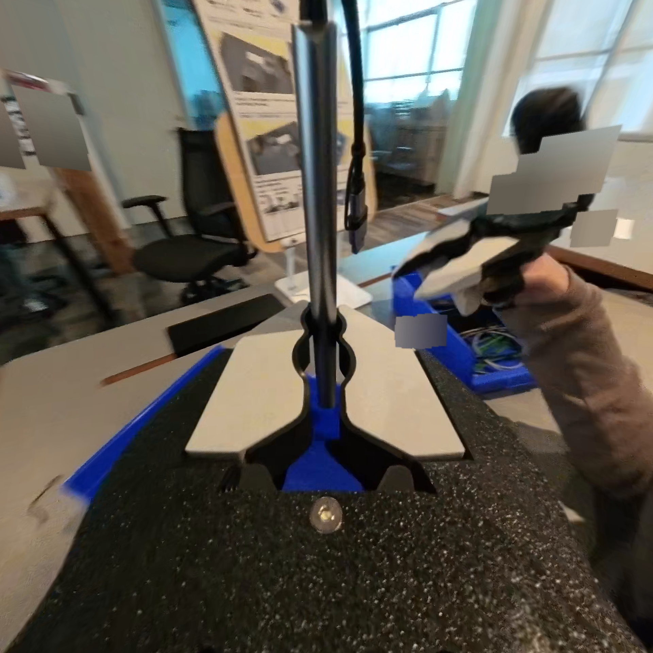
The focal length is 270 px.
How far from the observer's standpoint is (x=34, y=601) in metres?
0.264

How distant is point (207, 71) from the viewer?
2977 mm

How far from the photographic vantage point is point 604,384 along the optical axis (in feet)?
0.936

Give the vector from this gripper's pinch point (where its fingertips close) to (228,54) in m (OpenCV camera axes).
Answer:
(-0.150, -0.411, 0.280)

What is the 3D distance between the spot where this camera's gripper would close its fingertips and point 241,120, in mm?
466

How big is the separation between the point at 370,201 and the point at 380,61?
5674 millimetres

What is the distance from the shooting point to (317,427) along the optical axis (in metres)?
0.380

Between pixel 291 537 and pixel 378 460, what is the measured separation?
0.029m

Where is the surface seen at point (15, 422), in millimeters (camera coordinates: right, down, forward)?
(-474, 146, 417)

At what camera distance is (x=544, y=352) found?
0.299m

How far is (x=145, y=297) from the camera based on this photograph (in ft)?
6.518

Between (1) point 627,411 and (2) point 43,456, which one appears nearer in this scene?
(1) point 627,411

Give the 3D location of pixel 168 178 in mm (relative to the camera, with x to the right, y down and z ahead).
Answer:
(-1838, -1719, 3187)

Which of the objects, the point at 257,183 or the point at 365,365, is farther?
the point at 257,183

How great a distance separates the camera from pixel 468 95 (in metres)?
3.468

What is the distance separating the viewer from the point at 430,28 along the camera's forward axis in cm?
378.6

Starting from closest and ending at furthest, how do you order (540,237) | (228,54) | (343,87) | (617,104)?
(540,237) → (228,54) → (343,87) → (617,104)

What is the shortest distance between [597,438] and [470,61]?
469.1 cm

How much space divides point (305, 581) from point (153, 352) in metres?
0.596

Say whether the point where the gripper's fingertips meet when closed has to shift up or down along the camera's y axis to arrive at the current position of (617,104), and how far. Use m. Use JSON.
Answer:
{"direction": "up", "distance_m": 2.234}

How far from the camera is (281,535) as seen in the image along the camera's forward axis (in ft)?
0.151

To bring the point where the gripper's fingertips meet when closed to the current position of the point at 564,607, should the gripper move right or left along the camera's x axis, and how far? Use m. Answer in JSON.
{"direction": "right", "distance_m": 0.035}

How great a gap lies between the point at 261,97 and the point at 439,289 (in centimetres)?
46.6

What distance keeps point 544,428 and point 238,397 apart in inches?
19.08

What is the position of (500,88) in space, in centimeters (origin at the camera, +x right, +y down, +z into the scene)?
(217.7, -296.7, 342.2)

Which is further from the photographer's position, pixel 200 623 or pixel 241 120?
pixel 241 120

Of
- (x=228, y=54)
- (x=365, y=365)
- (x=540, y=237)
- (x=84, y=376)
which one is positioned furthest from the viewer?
(x=84, y=376)
